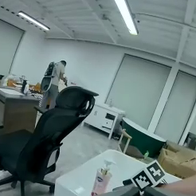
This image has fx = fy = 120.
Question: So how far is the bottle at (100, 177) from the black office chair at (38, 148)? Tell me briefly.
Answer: roughly 0.51 m

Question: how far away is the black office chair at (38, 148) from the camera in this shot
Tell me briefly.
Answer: Around 0.77 m.

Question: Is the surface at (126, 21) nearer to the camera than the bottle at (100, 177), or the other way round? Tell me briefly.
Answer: Should be the bottle at (100, 177).

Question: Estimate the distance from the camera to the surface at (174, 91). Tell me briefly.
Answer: It's roughly 2.99 m from the lens.

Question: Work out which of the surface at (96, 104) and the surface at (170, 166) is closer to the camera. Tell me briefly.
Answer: The surface at (170, 166) is closer to the camera.

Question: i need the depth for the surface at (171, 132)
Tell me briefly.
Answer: Around 2.85 m.

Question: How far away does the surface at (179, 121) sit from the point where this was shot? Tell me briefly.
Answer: It's about 2.78 m away.

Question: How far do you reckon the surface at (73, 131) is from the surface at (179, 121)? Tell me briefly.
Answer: About 2.87 m, straight-line.

